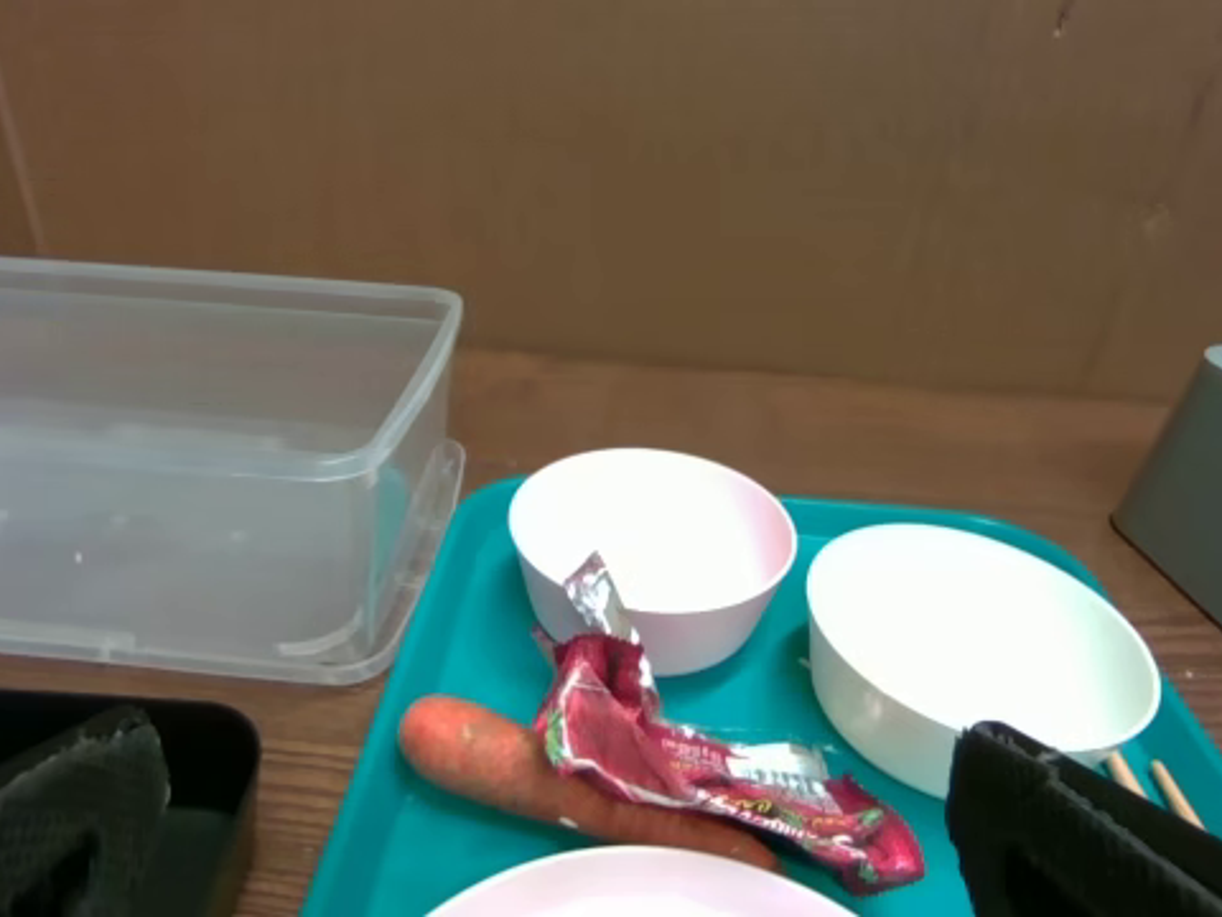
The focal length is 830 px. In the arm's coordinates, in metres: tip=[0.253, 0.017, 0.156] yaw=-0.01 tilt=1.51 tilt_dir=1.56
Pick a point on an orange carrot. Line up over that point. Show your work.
Orange carrot: pixel (469, 750)
Going straight down, the gripper lands: below the image
Gap right in the image ≈ -0.020 m
Gap up in the image ≈ 0.120 m
Image right, in the arm's axes = (cos(yaw), sin(yaw)) = (cos(-0.01), sin(-0.01)) = (1.000, -0.010)
Image up, in the arm's axes = (-sin(yaw), cos(yaw)) = (0.010, 1.000)
Move = gap right × image right + gap up × image up = -0.020 × (1.000, -0.010) + 0.120 × (0.010, 1.000) = (-0.019, 0.120) m
Goal = tip + move = (0.253, 0.017) + (-0.019, 0.120) = (0.234, 0.137) m
Distance to move = √((-0.019)² + 0.120²) = 0.121 m
Lined up before the move (within 0.02 m)? 0.121 ≥ 0.02, so no
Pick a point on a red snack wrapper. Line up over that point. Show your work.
Red snack wrapper: pixel (765, 785)
Going straight down, the gripper lands: below the image
Gap right in the image ≈ 0.075 m
Gap up in the image ≈ 0.111 m
Image right, in the arm's axes = (cos(yaw), sin(yaw)) = (cos(-0.01), sin(-0.01)) = (1.000, -0.010)
Image up, in the arm's axes = (-sin(yaw), cos(yaw)) = (0.010, 1.000)
Move = gap right × image right + gap up × image up = 0.075 × (1.000, -0.010) + 0.111 × (0.010, 1.000) = (0.076, 0.110) m
Goal = tip + move = (0.253, 0.017) + (0.076, 0.110) = (0.329, 0.127) m
Distance to move = √(0.076² + 0.110²) = 0.134 m
Lined up before the move (within 0.02 m)? 0.134 ≥ 0.02, so no
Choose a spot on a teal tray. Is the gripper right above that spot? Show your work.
Teal tray: pixel (418, 841)
Going straight down, the gripper lands: below the image
Gap right in the image ≈ -0.035 m
Gap up in the image ≈ 0.104 m
Image right, in the arm's axes = (cos(yaw), sin(yaw)) = (cos(-0.01), sin(-0.01)) = (1.000, -0.010)
Image up, in the arm's axes = (-sin(yaw), cos(yaw)) = (0.010, 1.000)
Move = gap right × image right + gap up × image up = -0.035 × (1.000, -0.010) + 0.104 × (0.010, 1.000) = (-0.034, 0.104) m
Goal = tip + move = (0.253, 0.017) + (-0.034, 0.104) = (0.219, 0.121) m
Distance to move = √((-0.034)² + 0.104²) = 0.109 m
Lined up (within 0.02 m)? 0.109 ≥ 0.02, so no
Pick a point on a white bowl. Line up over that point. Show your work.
White bowl: pixel (968, 638)
Going straight down, the gripper lands: below the image
Gap right in the image ≈ 0.183 m
Gap up in the image ≈ 0.199 m
Image right, in the arm's axes = (cos(yaw), sin(yaw)) = (cos(-0.01), sin(-0.01)) = (1.000, -0.010)
Image up, in the arm's axes = (-sin(yaw), cos(yaw)) = (0.010, 1.000)
Move = gap right × image right + gap up × image up = 0.183 × (1.000, -0.010) + 0.199 × (0.010, 1.000) = (0.185, 0.197) m
Goal = tip + move = (0.253, 0.017) + (0.185, 0.197) = (0.438, 0.214) m
Distance to move = √(0.185² + 0.197²) = 0.270 m
Lined up before the move (within 0.02 m)? 0.270 ≥ 0.02, so no
